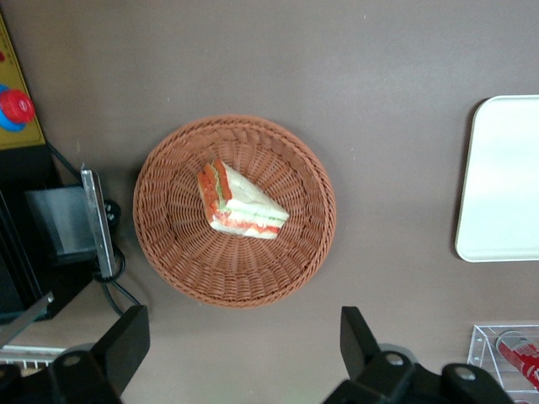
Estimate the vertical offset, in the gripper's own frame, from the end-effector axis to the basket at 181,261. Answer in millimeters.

95 mm down

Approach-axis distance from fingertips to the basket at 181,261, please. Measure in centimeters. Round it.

about 35 cm

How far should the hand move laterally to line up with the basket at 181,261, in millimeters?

130 mm to the left

